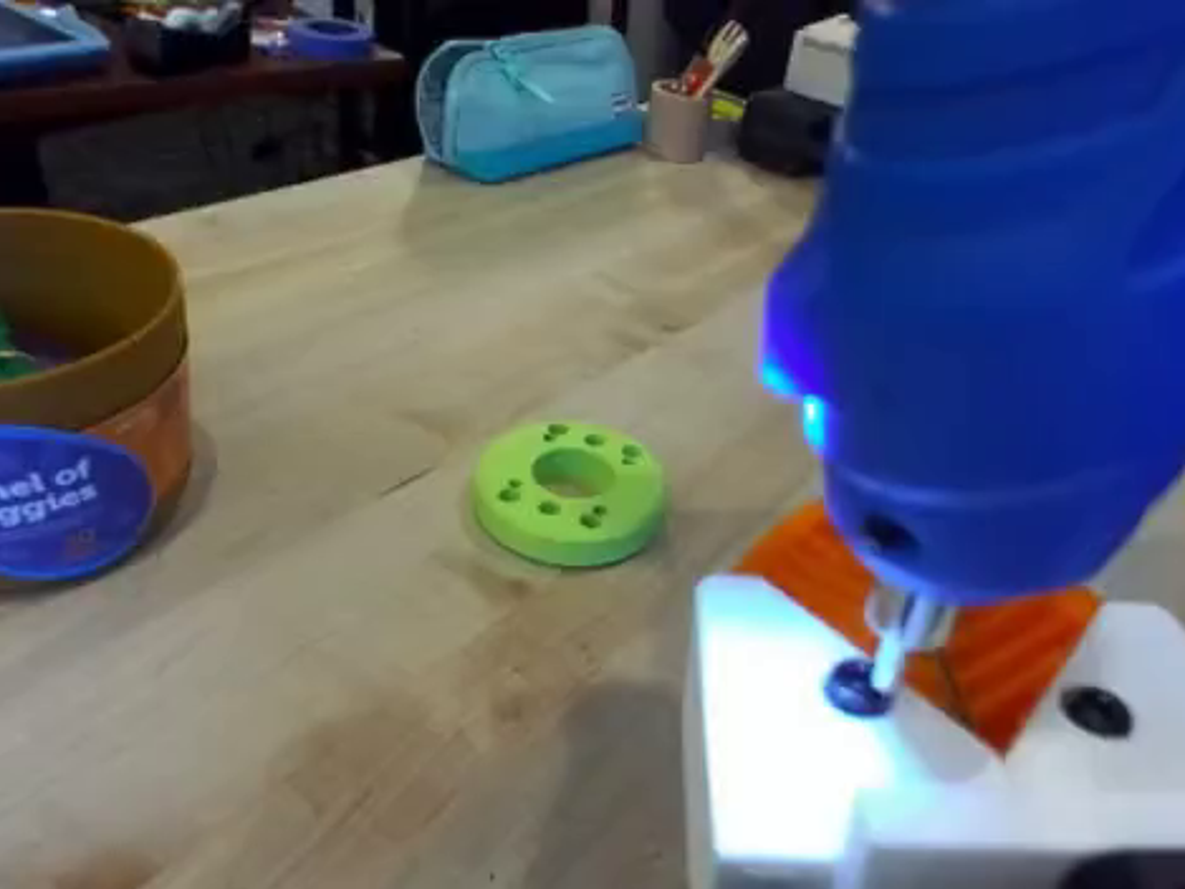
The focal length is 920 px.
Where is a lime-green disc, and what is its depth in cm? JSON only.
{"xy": [569, 488], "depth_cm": 44.3}
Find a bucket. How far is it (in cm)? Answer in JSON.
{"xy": [18, 471], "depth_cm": 31.3}
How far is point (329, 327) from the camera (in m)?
0.544
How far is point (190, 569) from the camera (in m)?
0.376
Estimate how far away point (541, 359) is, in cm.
54.8
